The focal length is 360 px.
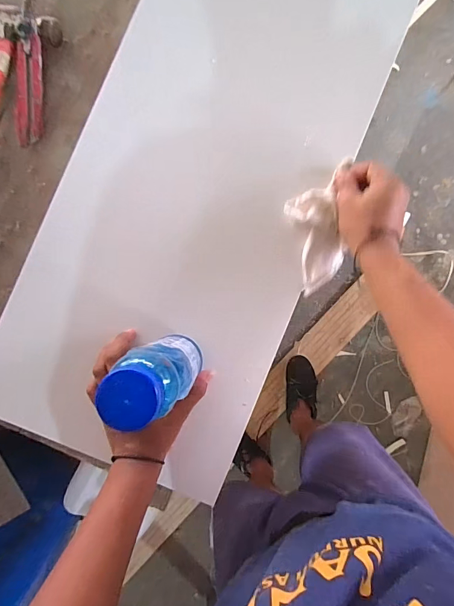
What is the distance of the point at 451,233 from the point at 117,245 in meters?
1.29

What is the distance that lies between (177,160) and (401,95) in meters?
1.30

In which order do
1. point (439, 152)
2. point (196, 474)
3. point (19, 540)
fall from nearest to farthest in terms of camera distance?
point (196, 474), point (19, 540), point (439, 152)

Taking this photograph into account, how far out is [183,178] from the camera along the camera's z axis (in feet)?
1.51

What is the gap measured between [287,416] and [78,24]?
1139 mm

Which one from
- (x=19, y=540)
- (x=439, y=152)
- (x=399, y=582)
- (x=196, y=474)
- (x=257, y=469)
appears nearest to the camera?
(x=399, y=582)

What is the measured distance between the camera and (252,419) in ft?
4.05

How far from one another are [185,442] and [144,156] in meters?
0.35

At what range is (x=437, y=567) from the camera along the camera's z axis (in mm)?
324

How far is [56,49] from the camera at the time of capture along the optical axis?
497mm

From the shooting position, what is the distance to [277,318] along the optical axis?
44.4 cm

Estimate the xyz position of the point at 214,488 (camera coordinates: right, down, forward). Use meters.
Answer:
(-0.014, 0.222, 0.428)

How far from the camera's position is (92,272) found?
0.44m

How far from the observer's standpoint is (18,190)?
0.50 m

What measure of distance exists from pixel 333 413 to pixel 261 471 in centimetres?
31.4

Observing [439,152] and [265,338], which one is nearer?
[265,338]

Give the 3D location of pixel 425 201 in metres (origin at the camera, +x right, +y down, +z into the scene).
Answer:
(0.736, -0.375, 1.306)

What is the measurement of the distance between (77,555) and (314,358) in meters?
1.03

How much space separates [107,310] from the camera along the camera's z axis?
17.37 inches

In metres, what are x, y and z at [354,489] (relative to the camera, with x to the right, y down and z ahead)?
(0.185, 0.270, 0.510)

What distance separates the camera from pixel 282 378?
4.100 feet

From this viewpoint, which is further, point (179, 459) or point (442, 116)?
point (442, 116)

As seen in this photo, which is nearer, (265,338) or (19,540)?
(265,338)
